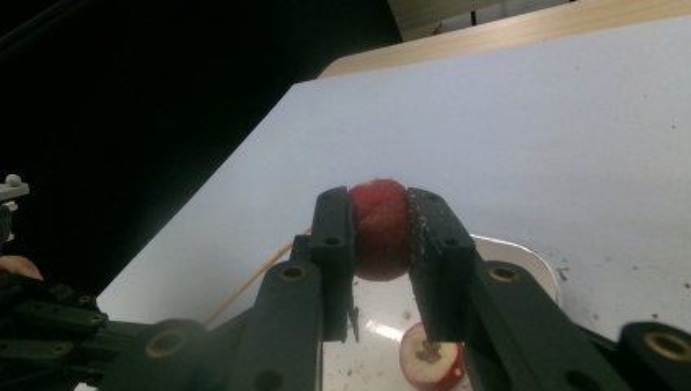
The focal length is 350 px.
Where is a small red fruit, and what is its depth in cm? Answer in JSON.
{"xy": [380, 199], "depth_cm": 9.9}
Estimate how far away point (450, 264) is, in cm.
7.3
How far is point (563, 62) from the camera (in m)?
0.278
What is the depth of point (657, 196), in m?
0.176
